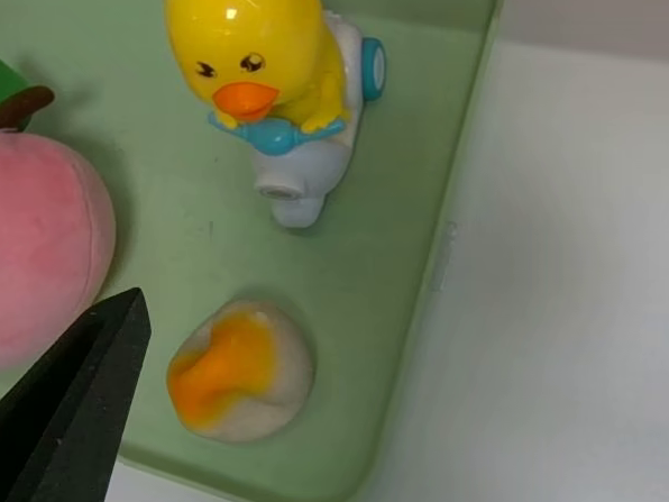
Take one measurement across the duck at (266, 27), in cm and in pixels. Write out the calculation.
Actual span: about 5.2 cm
Opposite edges: (177, 62), (322, 7)
Span in the image = sqrt((322 - 177)^2 + (62 - 7)^2) = 155 px
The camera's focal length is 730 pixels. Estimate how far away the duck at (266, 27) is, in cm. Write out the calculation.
Depth = focal length * actual span / span in the image = 730 * 5.2 / 155 = 24.5 cm
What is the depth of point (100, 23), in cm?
37.3
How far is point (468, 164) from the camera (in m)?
0.32
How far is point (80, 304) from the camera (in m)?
0.32
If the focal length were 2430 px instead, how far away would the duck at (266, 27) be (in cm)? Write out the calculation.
Depth = focal length * actual span / span in the image = 2430 * 5.2 / 155 = 81.5 cm
